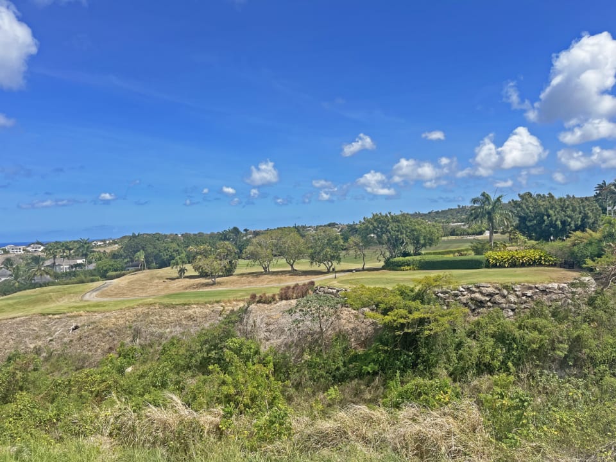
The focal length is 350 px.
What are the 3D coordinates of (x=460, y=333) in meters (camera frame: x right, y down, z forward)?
(5.24, 3.52, 12.01)

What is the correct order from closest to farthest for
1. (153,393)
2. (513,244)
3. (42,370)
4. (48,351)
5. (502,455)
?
1. (502,455)
2. (153,393)
3. (42,370)
4. (48,351)
5. (513,244)

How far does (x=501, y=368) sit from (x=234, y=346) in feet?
28.8

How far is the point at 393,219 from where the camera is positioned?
157 ft

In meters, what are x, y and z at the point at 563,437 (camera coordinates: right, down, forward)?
(3.73, 3.01, 5.11)

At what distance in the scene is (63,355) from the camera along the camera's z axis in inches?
789

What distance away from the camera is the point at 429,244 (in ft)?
149

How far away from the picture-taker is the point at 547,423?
5.66 metres

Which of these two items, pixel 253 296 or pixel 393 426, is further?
pixel 253 296

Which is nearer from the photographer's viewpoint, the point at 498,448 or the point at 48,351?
the point at 498,448

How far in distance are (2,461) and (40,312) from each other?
29097 mm

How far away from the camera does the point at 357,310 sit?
1588cm

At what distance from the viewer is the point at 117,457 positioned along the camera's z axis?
4.69m

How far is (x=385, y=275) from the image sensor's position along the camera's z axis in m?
28.4

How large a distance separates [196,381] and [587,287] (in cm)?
1612

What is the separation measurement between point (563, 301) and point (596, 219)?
109 feet

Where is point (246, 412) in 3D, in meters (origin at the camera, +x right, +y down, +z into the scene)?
(-1.39, 4.08, 7.87)

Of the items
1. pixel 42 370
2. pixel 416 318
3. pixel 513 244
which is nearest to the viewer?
pixel 416 318

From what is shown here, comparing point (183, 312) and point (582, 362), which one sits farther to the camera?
point (183, 312)

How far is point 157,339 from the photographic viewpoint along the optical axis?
67.5ft

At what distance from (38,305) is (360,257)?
43.1 metres

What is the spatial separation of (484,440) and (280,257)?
52.7 m

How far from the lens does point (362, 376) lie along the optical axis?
1194 centimetres
